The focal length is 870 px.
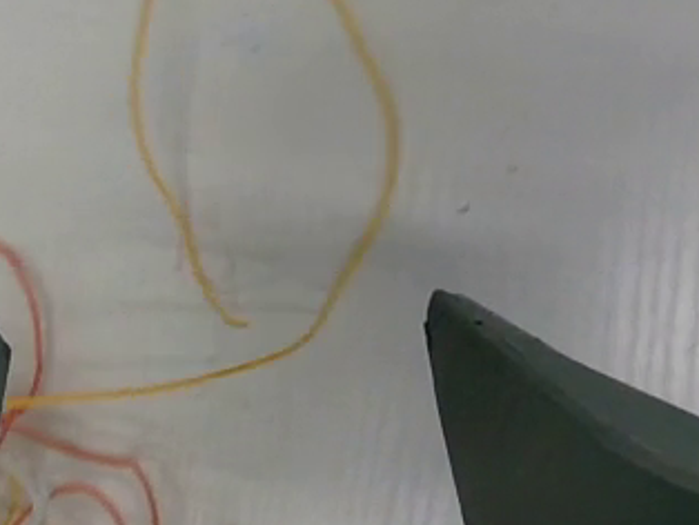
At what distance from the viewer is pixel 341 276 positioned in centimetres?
25.8

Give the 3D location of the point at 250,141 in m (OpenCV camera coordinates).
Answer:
(-0.031, -0.037, 0.263)

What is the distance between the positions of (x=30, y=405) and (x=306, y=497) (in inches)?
3.69

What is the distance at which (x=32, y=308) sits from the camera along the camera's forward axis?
0.892ft

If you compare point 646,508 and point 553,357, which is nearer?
point 646,508

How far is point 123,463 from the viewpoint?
268mm

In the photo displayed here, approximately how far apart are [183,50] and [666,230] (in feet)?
0.49

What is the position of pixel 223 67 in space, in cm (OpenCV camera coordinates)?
(-3.9, -6.1, 26.5)

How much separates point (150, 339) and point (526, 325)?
4.40 inches

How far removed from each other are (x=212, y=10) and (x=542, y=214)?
117mm

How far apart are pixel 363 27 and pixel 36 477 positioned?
0.18 m

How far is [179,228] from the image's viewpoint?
26.5cm

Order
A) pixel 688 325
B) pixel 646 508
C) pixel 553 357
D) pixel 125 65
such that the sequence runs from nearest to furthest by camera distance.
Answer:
pixel 646 508 → pixel 553 357 → pixel 688 325 → pixel 125 65

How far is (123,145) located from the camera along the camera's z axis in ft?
0.88

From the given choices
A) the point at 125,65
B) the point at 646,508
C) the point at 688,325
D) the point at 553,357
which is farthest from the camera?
the point at 125,65

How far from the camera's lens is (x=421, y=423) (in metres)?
0.26

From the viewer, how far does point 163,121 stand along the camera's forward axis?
267mm

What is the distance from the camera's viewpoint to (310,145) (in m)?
0.26

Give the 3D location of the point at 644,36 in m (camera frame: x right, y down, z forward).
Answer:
(0.081, -0.063, 0.251)

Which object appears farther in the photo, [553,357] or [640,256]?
[640,256]

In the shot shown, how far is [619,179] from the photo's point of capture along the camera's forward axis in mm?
251

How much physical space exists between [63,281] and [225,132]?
71mm

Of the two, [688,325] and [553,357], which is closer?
[553,357]
